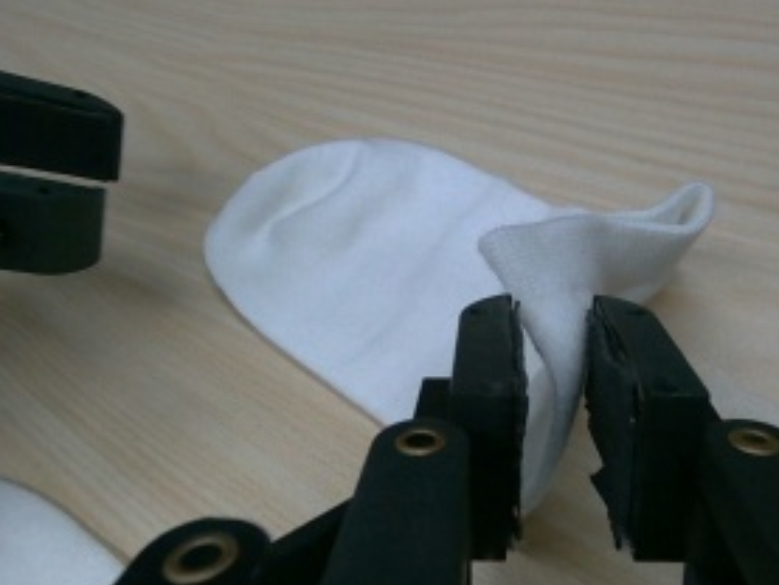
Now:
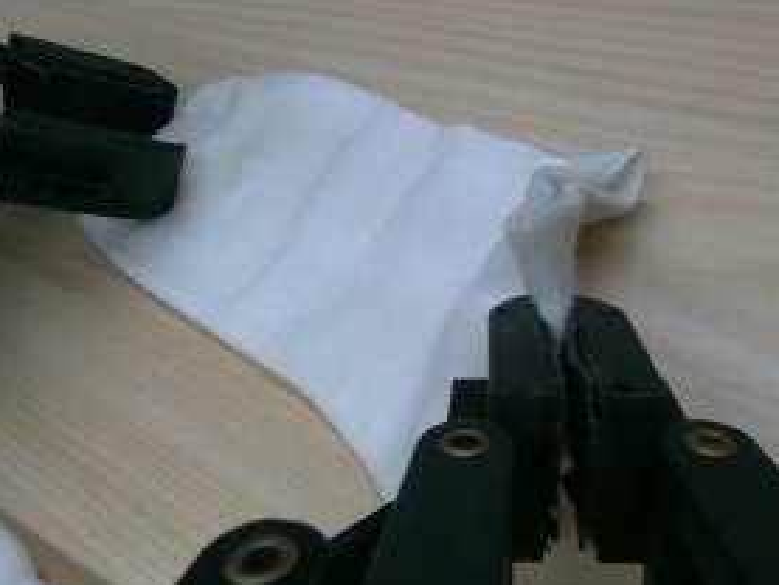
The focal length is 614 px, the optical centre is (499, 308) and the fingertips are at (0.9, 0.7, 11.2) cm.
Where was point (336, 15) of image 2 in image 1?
[424, 91]
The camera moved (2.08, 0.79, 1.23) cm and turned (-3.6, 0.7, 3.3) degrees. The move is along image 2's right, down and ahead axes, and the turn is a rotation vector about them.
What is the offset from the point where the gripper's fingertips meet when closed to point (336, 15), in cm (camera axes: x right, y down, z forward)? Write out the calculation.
Same point in image 1: (424, 91)
Lens distortion: small
With the camera's turn undone = (424, 91) rotated by (3.6, -0.7, -3.3) degrees = (401, 51)
Disparity in x = 401 - 336 = 65 px
Pixels from centre = 401 - 499 = -98 px
Depth = (focal length * move right - pixels from centre * move ahead) / disparity = (614 * 2.08 - (-98) * 1.23) / 65 = (1277.12 - (-120.54)) / 65 = 1397.66 / 65 = 21.5 cm
Right of the camera ≈ -5.8 cm
Down from the camera ≈ -10.4 cm
Offset = (right, down, depth) - fingertips = (-5.8, -10.4, 21.5) - (0.9, 0.7, 11.2) = (-6.7, -11.1, 10.3) cm
Between the fingers? no
